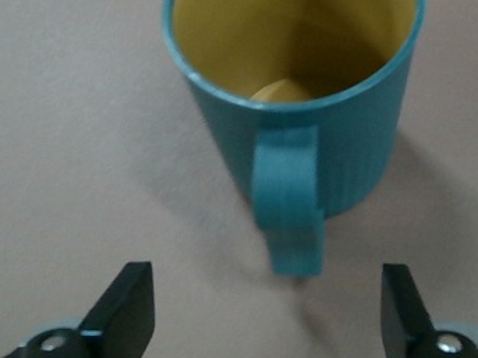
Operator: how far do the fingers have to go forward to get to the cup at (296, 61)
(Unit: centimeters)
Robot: 10.0cm
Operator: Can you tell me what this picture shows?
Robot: It shows a blue mug with a yellow inside standing on a plain surface, with two black gripper fingers in front of it.
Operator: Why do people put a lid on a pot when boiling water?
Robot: A lid keeps the heat in, so the water boils faster.
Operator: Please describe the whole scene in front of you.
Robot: A blue mug with a yellow interior stands on a plain greyish surface, with its handle facing my gripper. The two black fingers of my gripper reach in from the bottom corners of the view. Soft shadows fall on the surface around the mug.
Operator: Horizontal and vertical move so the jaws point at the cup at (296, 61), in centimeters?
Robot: right by 0.8cm, up by 7.3cm
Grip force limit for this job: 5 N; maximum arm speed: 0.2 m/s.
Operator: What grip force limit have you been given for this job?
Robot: 5 N.
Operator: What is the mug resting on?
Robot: A plain greyish surface.
